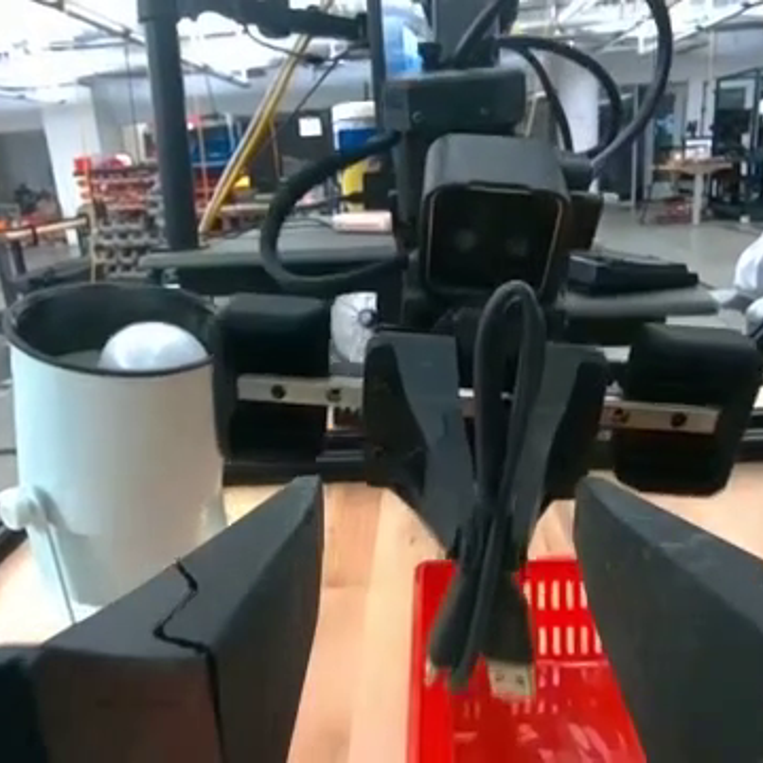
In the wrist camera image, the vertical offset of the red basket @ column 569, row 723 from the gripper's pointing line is 19.3 cm down.
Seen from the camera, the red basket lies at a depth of 30.9 cm.
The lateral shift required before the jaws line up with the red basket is 7.0 cm right.
